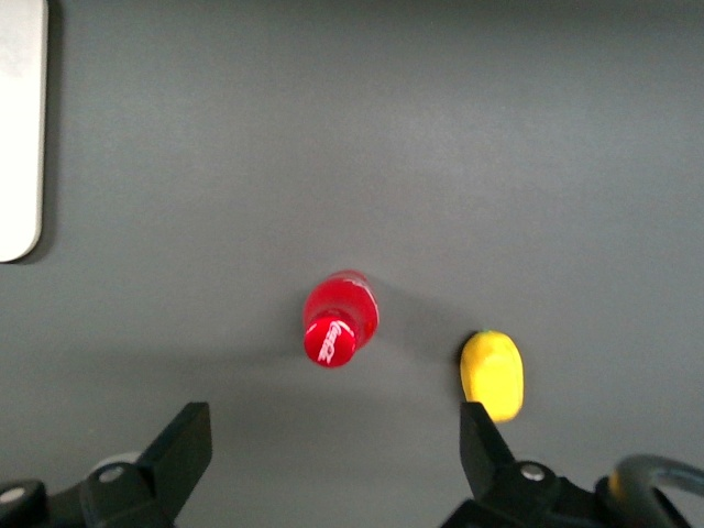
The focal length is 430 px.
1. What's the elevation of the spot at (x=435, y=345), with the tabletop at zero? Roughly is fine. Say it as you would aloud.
Zero millimetres.
